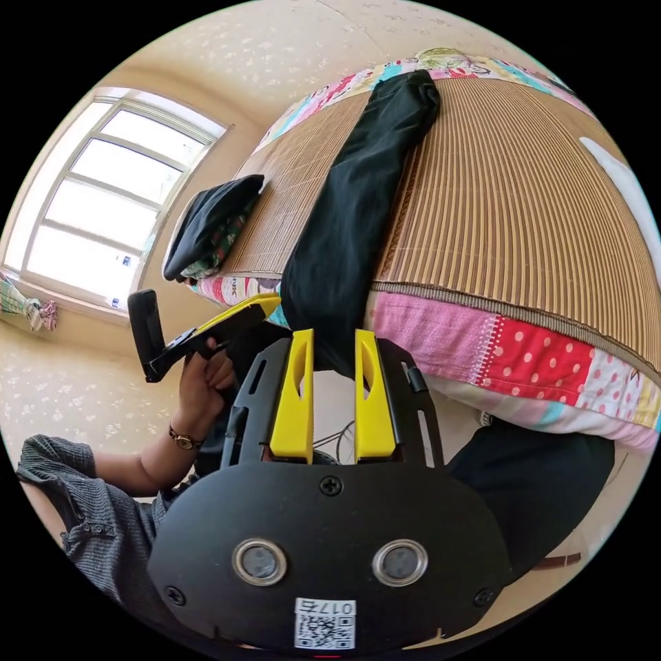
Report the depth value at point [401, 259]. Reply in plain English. The camera sees point [401, 259] at a depth of 192 mm.
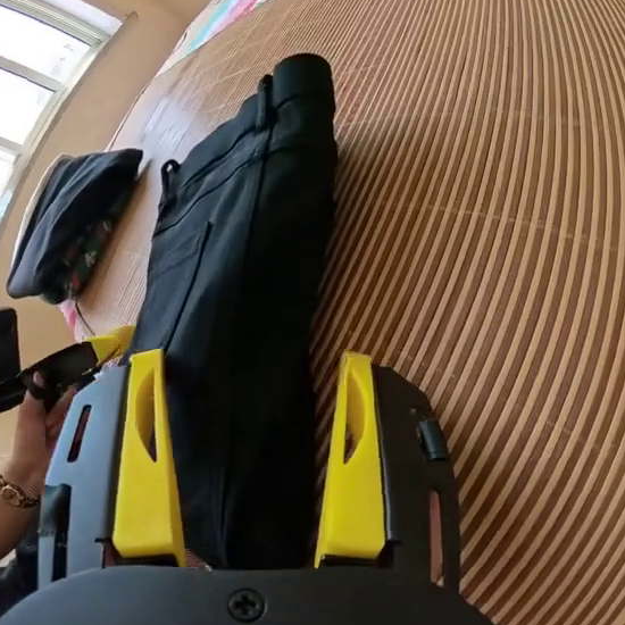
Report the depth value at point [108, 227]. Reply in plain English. The camera sees point [108, 227] at a depth of 555 mm.
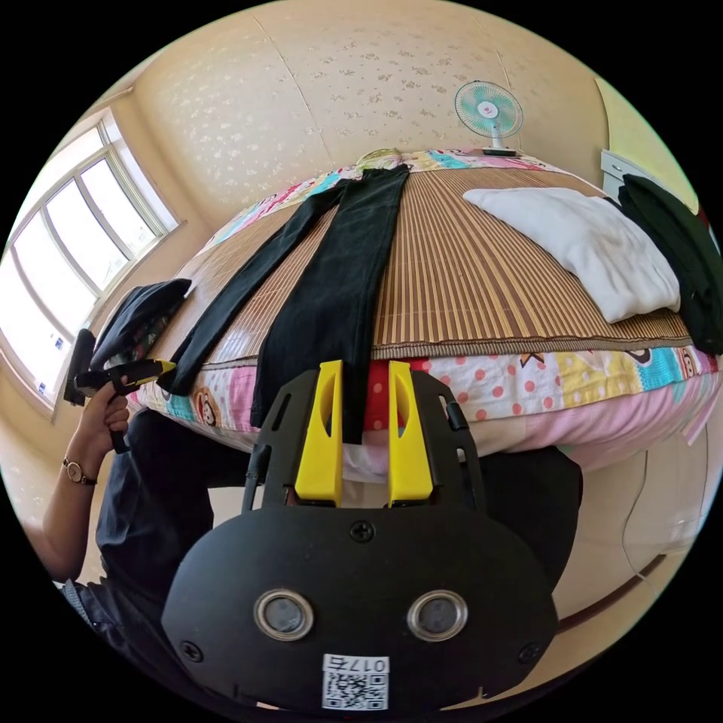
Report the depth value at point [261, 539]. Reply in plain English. The camera sees point [261, 539] at a depth of 40 mm.
